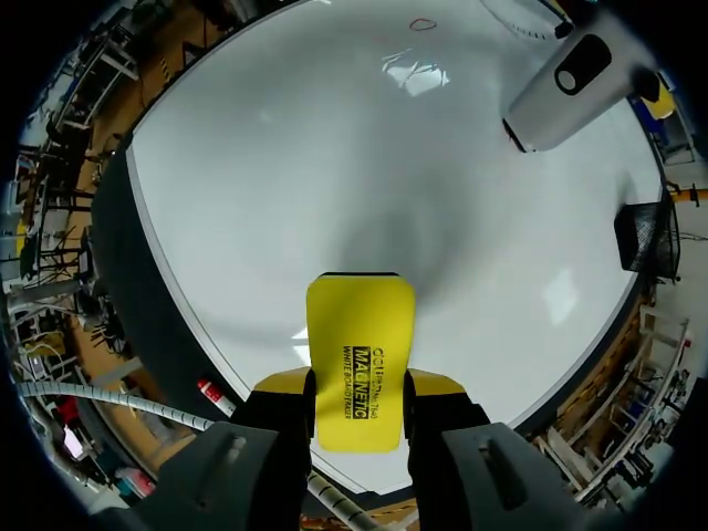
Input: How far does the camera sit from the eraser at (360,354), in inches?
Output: Close to 3.6 inches.
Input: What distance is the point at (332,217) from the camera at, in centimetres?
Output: About 16.4 centimetres from the camera.
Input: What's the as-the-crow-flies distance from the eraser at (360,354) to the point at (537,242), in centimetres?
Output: Roughly 17.9 centimetres.
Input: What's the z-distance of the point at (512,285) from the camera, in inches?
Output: It's roughly 6.5 inches from the lens.
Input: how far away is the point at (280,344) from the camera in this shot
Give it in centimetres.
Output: 17.5 centimetres from the camera.
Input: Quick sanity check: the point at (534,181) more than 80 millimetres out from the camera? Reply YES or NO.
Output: YES
